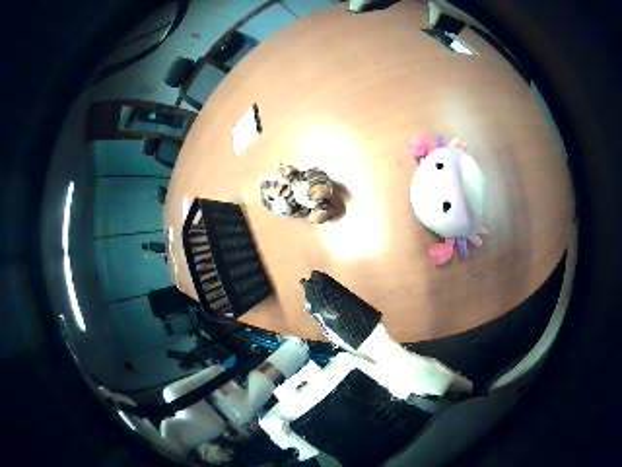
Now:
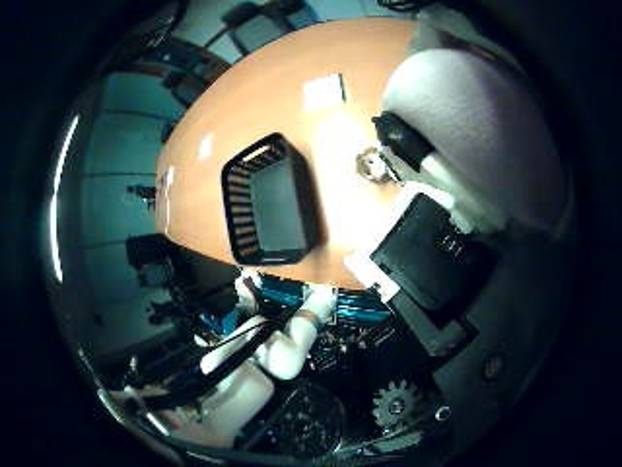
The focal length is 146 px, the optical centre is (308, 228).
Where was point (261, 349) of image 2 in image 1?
[217, 393]
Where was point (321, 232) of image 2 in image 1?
[269, 282]
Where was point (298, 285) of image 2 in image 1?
[271, 332]
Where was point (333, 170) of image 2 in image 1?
[261, 213]
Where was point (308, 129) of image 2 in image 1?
[238, 176]
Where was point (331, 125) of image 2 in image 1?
[252, 165]
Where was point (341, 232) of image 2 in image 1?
[283, 280]
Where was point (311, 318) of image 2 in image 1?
[268, 371]
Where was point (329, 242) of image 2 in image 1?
[277, 291]
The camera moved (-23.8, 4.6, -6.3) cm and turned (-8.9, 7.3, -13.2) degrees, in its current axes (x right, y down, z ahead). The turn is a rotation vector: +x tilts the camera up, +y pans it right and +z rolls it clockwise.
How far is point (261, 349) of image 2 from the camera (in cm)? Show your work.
In image 1: (217, 393)
Lens distortion: too large to triangulate
Depth ~ 27.2 cm
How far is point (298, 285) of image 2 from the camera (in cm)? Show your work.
In image 1: (271, 332)
Lens distortion: too large to triangulate
Depth ~ 57.1 cm
